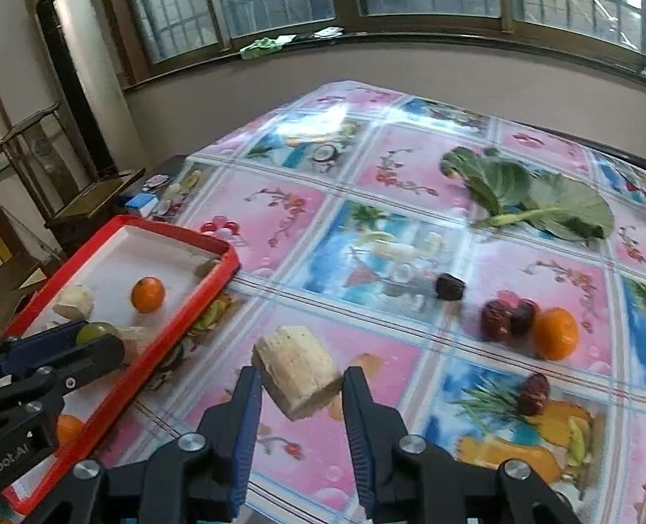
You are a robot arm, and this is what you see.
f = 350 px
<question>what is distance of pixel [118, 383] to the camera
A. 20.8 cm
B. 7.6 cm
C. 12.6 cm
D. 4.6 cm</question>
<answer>A</answer>
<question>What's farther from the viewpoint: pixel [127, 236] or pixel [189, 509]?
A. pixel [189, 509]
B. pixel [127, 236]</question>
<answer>B</answer>
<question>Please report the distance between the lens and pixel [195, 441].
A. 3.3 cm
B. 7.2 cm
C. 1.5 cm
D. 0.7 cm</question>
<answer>B</answer>
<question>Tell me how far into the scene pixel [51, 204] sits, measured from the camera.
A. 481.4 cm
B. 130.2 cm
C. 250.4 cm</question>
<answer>B</answer>
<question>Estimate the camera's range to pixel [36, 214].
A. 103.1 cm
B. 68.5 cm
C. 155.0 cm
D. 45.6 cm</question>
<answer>C</answer>
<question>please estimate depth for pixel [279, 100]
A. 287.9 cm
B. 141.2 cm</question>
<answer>B</answer>
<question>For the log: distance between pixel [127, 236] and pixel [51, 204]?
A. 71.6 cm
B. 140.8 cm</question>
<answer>B</answer>
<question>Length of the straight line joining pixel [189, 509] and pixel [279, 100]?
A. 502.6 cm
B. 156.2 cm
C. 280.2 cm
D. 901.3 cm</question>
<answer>B</answer>
